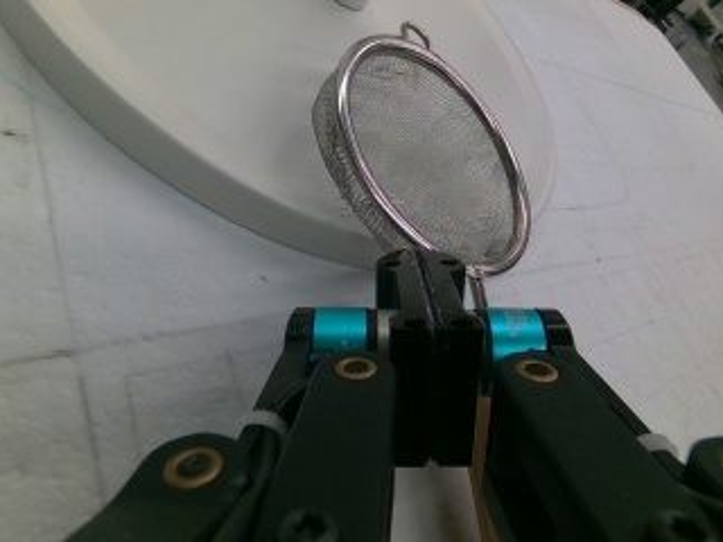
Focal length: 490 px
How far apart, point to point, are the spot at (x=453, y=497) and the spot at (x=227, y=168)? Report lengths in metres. 0.092 m
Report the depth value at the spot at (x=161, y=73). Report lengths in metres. Somewhere near 0.113 m.
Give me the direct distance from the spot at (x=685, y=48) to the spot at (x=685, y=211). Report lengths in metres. I get 4.003 m.
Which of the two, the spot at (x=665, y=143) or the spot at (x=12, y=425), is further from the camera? The spot at (x=665, y=143) is the farther one.
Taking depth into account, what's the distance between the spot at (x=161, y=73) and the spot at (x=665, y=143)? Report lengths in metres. Estimated: 0.338 m.
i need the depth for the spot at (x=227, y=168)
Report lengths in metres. It's roughly 0.109 m from the lens.
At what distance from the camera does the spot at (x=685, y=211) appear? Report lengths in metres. 0.290 m, roughly.
